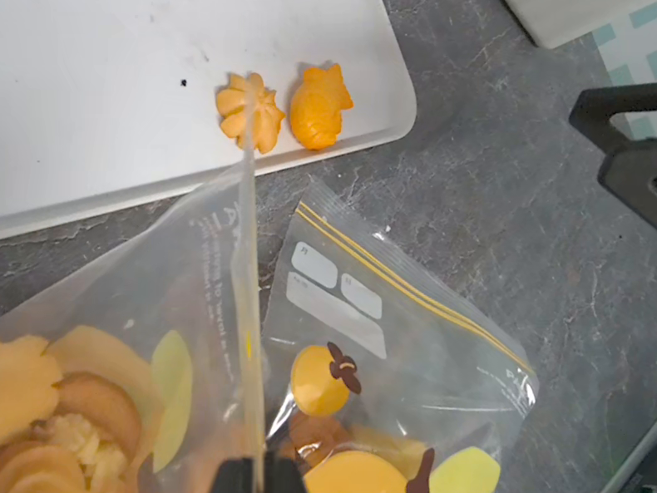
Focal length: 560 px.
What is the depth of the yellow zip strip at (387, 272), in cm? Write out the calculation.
True size: about 16.7 cm
Edge pixels: (297, 210), (530, 371)
Apparent size = sqrt((530 - 297)^2 + (371 - 210)^2) = 283 px
Distance = focal length * true size / apparent size = 560 * 16.7 / 283 = 33.0 cm
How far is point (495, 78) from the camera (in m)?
0.481
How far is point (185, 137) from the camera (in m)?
0.290
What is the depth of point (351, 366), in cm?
25.1
